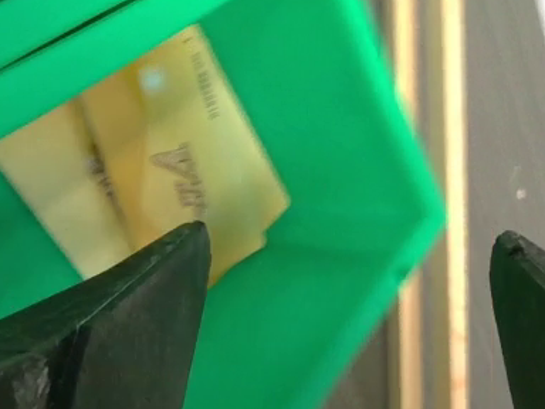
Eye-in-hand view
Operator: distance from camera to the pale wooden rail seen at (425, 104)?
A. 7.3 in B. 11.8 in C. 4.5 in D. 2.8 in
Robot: B
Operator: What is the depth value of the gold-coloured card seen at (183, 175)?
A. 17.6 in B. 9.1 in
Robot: B
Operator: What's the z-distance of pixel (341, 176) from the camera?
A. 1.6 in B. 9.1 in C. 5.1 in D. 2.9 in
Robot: B
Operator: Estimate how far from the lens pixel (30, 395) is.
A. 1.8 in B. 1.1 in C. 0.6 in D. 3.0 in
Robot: D
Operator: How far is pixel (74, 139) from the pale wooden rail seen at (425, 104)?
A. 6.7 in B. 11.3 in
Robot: A
